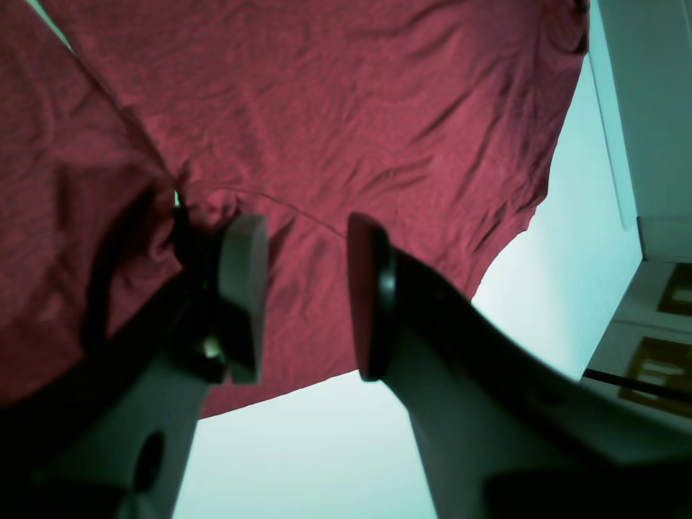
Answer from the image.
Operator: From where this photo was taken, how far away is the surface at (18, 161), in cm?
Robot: 17.4 cm
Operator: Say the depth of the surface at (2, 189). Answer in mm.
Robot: 171 mm
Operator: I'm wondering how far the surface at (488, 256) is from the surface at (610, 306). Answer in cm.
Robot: 44.7 cm
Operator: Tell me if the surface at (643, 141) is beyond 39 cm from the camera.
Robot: Yes
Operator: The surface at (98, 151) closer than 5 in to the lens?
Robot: No
